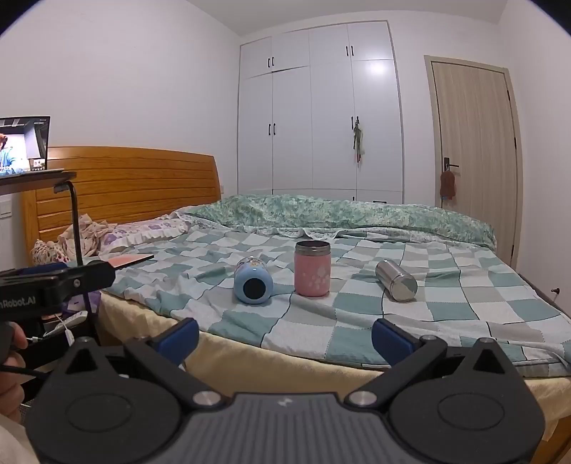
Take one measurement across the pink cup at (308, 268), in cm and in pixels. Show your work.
Real size: about 7.9 cm
Edges: (294, 268), (331, 268)
Size in pixels = 331 - 294 = 37 px
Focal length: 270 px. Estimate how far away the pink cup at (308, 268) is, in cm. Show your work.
Distance from the camera = focal length * real size / size in pixels = 270 * 7.9 / 37 = 57.6 cm
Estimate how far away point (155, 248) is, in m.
1.08
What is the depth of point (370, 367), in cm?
31.0
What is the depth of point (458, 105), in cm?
168.3
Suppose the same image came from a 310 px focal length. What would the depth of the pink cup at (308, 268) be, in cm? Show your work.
Distance from the camera = focal length * real size / size in pixels = 310 * 7.9 / 37 = 66.2 cm
